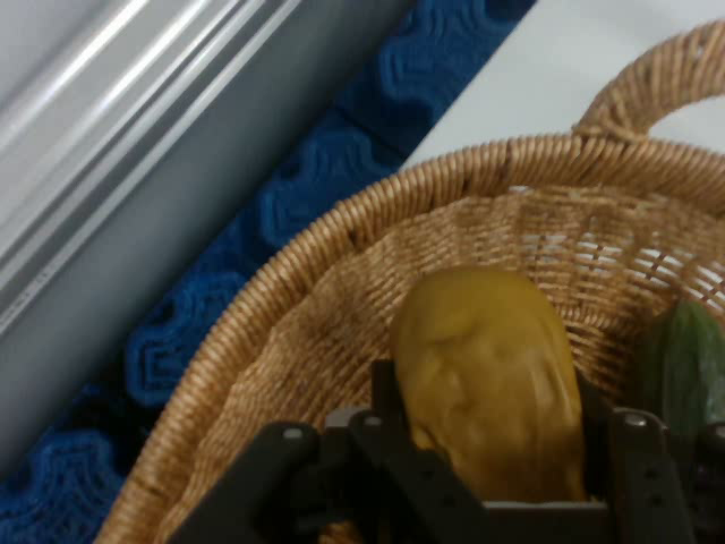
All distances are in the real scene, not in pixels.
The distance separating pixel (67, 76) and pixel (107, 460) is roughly 322mm.
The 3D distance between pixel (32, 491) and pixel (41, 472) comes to 15mm.
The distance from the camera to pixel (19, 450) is 523mm.
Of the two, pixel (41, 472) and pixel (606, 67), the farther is pixel (41, 472).
